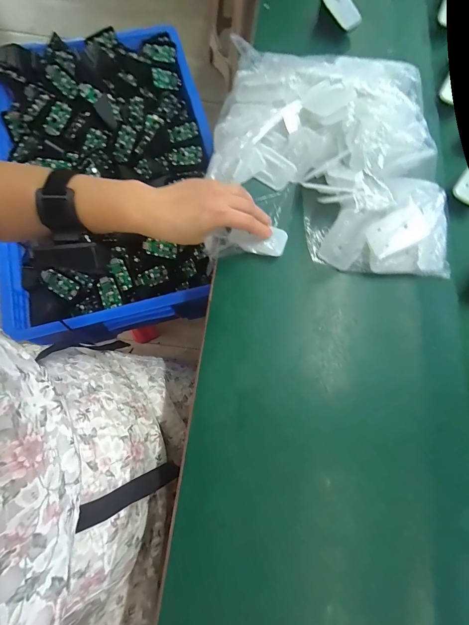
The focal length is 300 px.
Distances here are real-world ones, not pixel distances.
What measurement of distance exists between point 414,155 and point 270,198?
0.175 m

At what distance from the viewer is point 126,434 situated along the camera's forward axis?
34.9 cm

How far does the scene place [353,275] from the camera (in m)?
0.362

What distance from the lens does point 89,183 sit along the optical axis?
0.287m

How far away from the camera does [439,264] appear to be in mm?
355

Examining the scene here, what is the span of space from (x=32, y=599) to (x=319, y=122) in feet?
1.753

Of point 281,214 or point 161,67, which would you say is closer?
point 281,214

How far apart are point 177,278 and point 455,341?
43.5 centimetres

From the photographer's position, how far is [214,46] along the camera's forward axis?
126.7cm

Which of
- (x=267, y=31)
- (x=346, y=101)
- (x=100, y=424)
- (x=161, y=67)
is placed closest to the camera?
(x=100, y=424)

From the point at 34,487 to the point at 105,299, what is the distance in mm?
351

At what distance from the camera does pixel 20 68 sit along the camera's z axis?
592 millimetres

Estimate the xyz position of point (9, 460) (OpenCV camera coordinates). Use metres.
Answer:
(-0.136, 0.089, 0.180)

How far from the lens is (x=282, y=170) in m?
0.399

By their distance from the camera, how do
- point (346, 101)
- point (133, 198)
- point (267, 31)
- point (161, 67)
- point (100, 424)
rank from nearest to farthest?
point (133, 198), point (100, 424), point (346, 101), point (267, 31), point (161, 67)

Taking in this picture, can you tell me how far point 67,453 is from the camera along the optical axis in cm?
22.7

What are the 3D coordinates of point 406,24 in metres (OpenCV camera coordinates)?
(0.278, -0.465, 0.482)

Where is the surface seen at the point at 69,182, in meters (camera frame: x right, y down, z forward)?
(-0.154, -0.121, 0.278)

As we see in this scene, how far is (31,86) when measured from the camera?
561 millimetres

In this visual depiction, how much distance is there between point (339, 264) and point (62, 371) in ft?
1.188

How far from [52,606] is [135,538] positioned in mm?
157

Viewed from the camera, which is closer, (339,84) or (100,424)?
(100,424)

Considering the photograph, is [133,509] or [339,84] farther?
[339,84]
